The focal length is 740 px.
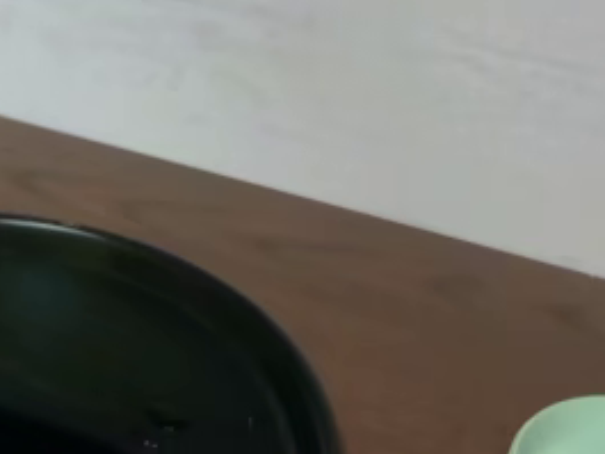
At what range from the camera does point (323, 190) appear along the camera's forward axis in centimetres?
63.0

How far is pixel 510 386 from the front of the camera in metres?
0.416

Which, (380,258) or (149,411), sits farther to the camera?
(380,258)

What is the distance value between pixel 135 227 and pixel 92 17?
0.213 meters

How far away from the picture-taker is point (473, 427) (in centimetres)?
37.9

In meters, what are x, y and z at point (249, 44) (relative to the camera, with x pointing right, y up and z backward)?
(-0.042, 0.143, -0.596)

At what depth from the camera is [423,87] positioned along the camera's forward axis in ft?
1.899

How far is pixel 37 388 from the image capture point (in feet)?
1.137

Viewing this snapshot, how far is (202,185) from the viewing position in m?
0.591

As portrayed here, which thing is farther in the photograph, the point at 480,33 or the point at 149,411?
the point at 480,33

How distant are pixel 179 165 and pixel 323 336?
254 millimetres

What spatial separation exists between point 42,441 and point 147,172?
310 mm

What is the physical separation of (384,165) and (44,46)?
30.7cm

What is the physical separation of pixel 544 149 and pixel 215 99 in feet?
0.868

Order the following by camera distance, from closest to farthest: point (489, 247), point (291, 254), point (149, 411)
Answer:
1. point (149, 411)
2. point (291, 254)
3. point (489, 247)

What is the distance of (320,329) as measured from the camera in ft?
1.438

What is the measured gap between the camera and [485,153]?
588 mm

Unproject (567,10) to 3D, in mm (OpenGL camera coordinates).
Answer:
(185, 151, -534)

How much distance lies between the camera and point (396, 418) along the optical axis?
0.377m

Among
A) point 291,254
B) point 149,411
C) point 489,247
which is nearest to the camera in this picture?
point 149,411

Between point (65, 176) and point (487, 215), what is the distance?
334 mm

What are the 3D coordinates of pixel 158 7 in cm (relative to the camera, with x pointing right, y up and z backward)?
(-11.5, 17.4, -60.1)
